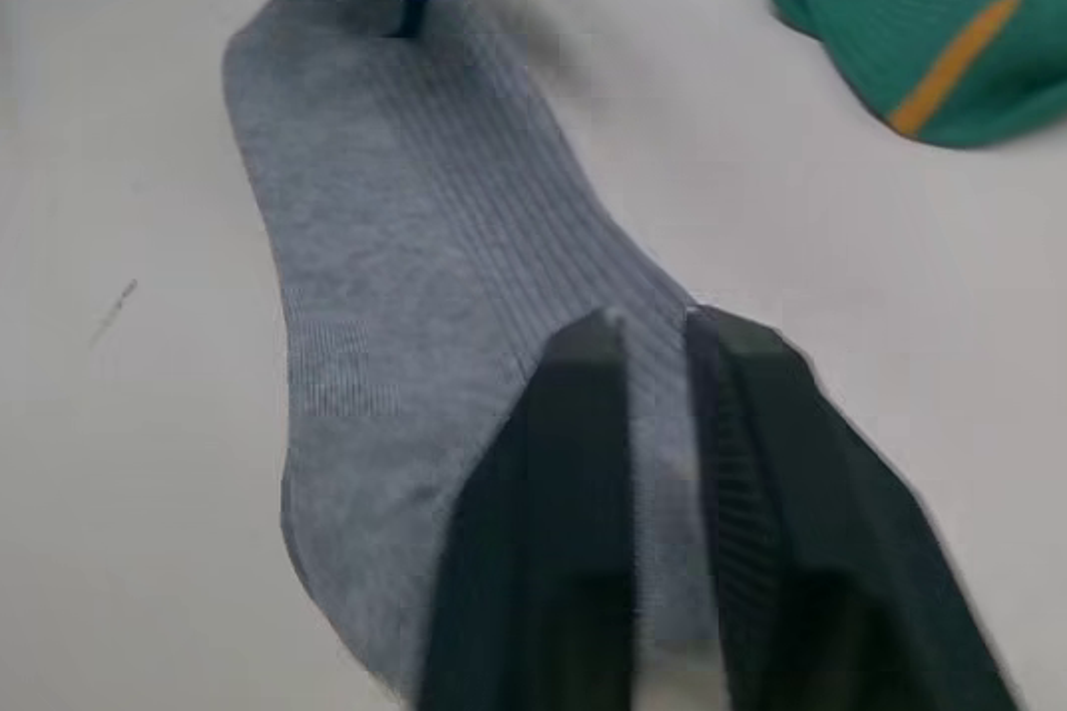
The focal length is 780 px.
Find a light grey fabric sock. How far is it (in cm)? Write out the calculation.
Location: (442, 236)
Edges: (289, 343), (682, 292)
Span in pixels = √((682 - 289)² + (343 - 292)²) = 396 px
True span ≈ 8.4 cm
Depth = focal length × true span / span in pixels = 780 × 8.4 / 396 = 16.5 cm
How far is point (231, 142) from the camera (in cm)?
22.4
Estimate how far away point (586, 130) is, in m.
0.218
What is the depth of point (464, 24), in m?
0.224
